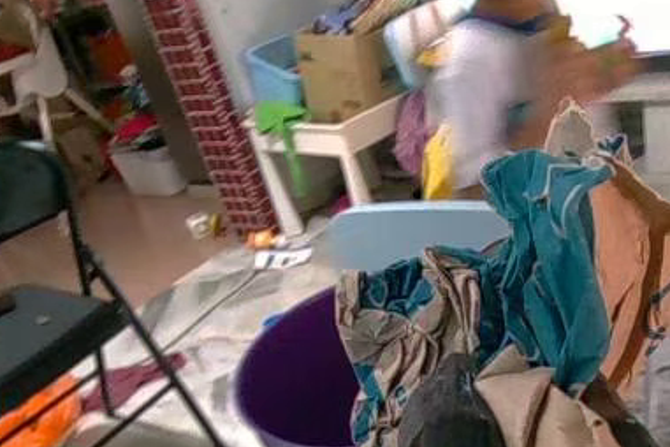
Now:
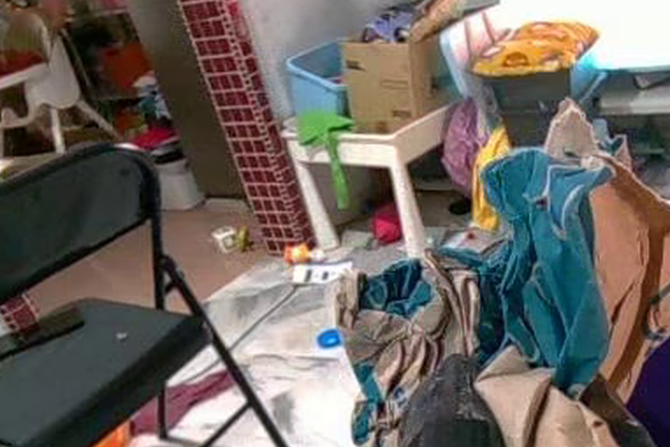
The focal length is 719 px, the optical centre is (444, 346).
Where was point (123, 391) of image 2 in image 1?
[30, 373]
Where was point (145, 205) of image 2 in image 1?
[59, 198]
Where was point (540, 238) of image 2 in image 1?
on the gripper
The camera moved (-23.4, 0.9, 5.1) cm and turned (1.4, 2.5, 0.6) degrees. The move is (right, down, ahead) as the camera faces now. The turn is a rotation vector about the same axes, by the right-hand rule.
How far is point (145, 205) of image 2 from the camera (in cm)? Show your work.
In image 1: (59, 198)
Lens distortion: small
Without the rotation = (59, 198) rotated by (-1.4, -2.5, -0.6) degrees = (18, 217)
Shift in x = 18 - 145 = -127 px
Pixels from centre = 18 - 444 = -426 px
Depth = (focal length * move right - pixels from centre * move ahead) / shift = (719 * (-23.4) - (-426) * 5.1) / (-127) = (-16824.6 - (-2172.6)) / (-127) = -14652 / (-127) = 115.4 cm
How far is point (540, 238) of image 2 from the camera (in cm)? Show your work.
In image 1: it moves with the camera, so can't triangulate
Depth by eye ~ 8.6 cm
